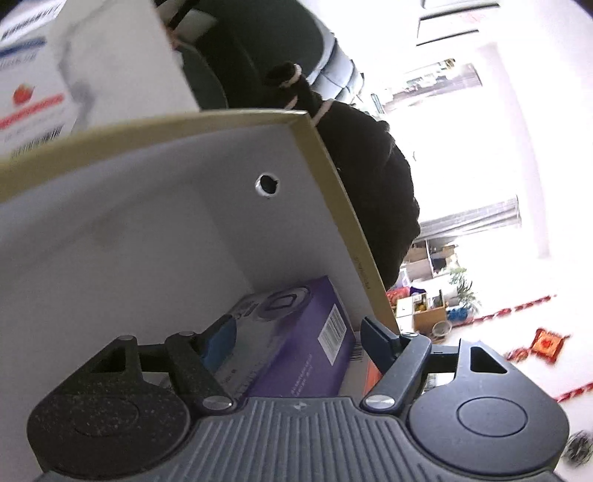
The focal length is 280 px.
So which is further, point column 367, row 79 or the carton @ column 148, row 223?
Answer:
Point column 367, row 79
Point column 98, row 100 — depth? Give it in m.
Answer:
0.132 m
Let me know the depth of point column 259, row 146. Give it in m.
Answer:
0.165 m
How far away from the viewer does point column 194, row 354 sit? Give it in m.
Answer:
0.078 m
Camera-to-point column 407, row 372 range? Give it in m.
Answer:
0.067 m
